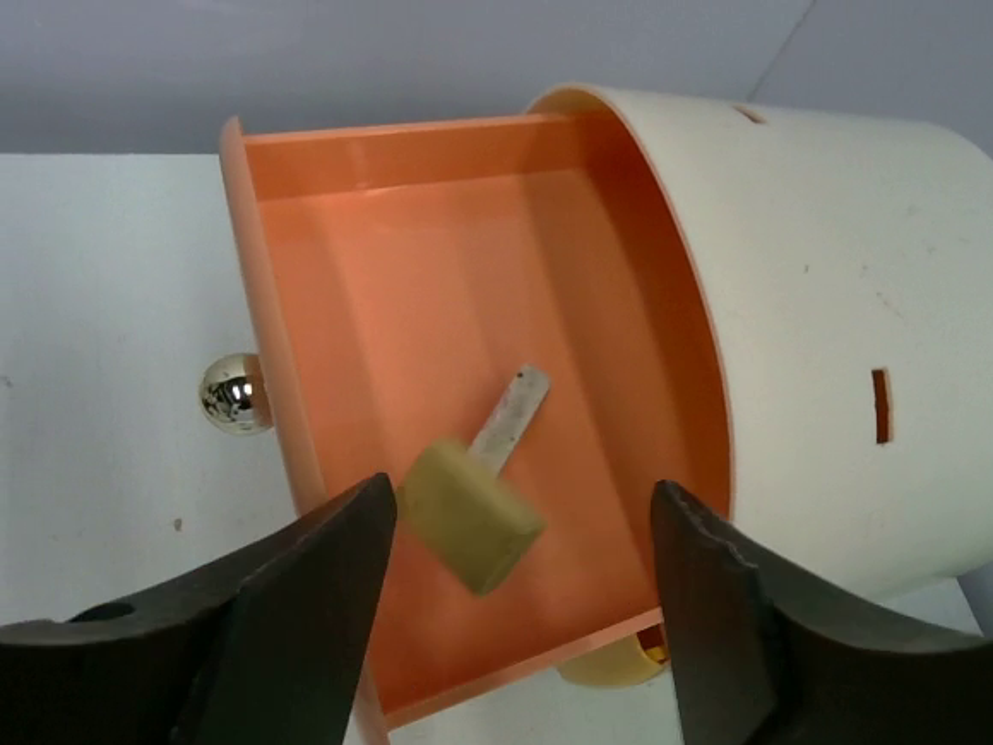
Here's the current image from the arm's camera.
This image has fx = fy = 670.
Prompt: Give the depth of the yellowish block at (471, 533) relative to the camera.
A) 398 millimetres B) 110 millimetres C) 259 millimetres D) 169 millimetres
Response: D

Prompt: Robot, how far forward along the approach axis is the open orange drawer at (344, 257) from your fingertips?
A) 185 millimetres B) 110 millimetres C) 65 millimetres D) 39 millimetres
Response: B

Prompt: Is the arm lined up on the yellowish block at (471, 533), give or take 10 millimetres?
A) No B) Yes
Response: A

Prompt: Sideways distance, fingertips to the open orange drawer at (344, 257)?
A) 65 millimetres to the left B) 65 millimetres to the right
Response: A

